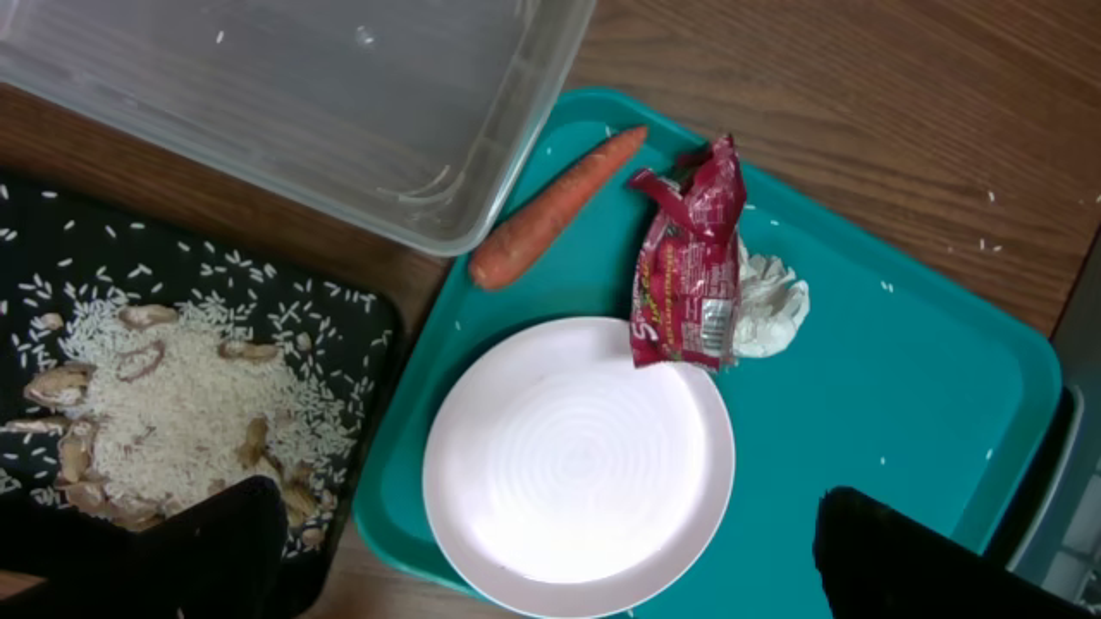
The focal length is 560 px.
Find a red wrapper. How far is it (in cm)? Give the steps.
Position in the image: (685, 272)
Opposite edges: (687, 157), (689, 362)
Size in pixels = sqrt((689 - 687)^2 + (362 - 157)^2) = 205 px
Physical size ≈ 11.8 cm
Depth = focal length * physical size / size in pixels = 560 * 11.8 / 205 = 32.2 cm
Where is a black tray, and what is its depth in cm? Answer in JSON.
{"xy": [40, 207], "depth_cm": 28.5}
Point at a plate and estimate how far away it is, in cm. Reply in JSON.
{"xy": [578, 454], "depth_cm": 33.9}
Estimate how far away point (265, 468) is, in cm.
31.3
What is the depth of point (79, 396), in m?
0.292
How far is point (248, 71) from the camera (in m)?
0.294
